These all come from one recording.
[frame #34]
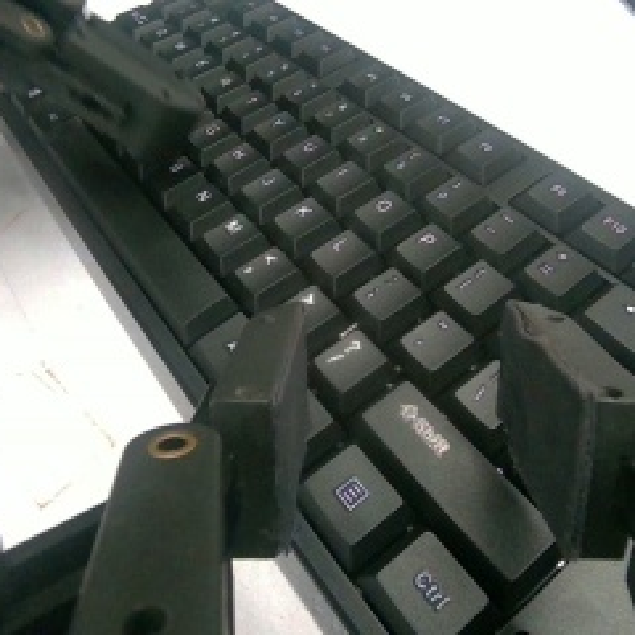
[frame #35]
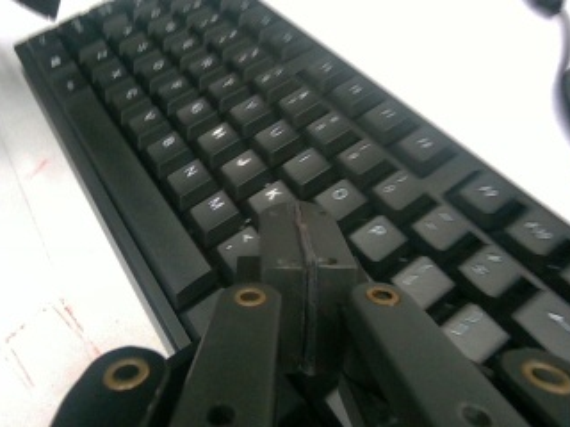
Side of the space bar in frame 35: left.
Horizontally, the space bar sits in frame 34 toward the left.
